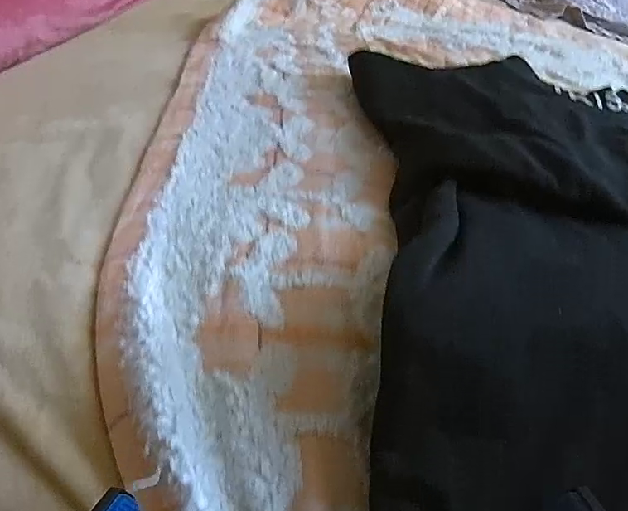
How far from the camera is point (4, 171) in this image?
285 mm

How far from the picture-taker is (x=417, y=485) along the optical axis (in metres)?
0.145

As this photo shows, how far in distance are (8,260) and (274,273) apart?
132mm

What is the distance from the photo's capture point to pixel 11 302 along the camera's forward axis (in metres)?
0.195

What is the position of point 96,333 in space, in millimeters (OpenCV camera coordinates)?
(-85, 27, 184)

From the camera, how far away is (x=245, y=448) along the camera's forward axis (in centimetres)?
16.3

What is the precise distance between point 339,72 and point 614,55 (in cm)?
50.1

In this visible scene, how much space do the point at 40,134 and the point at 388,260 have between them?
0.264 m

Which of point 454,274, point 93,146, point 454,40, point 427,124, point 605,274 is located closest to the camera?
point 454,274

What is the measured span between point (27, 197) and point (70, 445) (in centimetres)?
16.5

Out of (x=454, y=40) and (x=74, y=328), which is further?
(x=454, y=40)

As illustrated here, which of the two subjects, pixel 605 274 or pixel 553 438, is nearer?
pixel 553 438

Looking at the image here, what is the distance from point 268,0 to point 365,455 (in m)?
0.505

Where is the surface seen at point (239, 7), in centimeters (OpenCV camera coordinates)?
(-8.0, -26.6, 49.5)

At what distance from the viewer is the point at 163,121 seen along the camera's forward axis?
12.49 inches

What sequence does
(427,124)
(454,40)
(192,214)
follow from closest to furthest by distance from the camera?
(192,214), (427,124), (454,40)

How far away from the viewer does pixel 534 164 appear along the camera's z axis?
0.252m

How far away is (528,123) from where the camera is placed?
297mm

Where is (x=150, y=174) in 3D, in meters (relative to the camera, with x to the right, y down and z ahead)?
(-0.089, -0.047, 0.270)

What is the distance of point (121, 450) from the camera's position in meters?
0.156

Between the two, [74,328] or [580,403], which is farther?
[74,328]

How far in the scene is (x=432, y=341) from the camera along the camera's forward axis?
6.26 inches

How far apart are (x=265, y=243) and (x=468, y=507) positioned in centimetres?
13.6
